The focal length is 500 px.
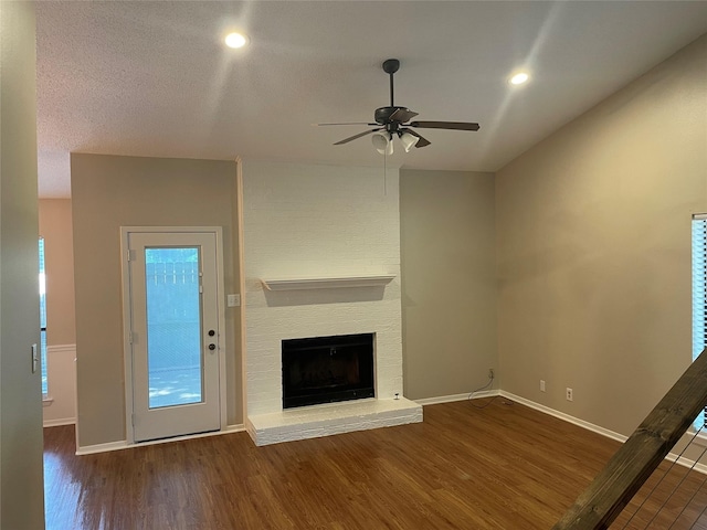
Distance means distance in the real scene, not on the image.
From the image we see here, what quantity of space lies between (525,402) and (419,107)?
3621mm

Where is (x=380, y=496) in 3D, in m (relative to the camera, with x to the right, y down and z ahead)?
(0.20, 1.70, 3.64)

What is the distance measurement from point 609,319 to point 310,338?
2945 mm

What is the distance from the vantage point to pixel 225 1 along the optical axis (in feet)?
9.10

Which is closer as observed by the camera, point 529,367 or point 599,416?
point 599,416

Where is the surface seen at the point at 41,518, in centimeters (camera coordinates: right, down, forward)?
(-145, 118, 231)

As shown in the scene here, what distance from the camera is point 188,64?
335 centimetres

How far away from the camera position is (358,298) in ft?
18.0

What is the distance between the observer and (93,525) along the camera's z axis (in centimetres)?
331

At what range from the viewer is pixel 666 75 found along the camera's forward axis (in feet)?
13.3

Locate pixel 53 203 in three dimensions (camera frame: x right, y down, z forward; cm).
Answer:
(-362, -74, 599)

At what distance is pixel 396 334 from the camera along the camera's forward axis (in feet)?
18.5

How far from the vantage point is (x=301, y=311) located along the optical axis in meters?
5.23

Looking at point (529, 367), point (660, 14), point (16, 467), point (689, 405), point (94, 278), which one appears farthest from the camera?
point (529, 367)

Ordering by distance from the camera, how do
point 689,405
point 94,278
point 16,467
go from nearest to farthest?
point 689,405, point 16,467, point 94,278

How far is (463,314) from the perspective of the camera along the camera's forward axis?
6.07 metres

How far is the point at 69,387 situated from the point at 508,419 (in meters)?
5.04

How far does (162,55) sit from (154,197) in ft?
6.09

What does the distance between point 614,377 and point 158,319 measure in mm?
4365

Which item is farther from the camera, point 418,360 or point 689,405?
point 418,360

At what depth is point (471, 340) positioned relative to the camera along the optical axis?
20.1 ft

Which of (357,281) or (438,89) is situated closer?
(438,89)

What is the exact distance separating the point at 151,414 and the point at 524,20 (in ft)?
15.1
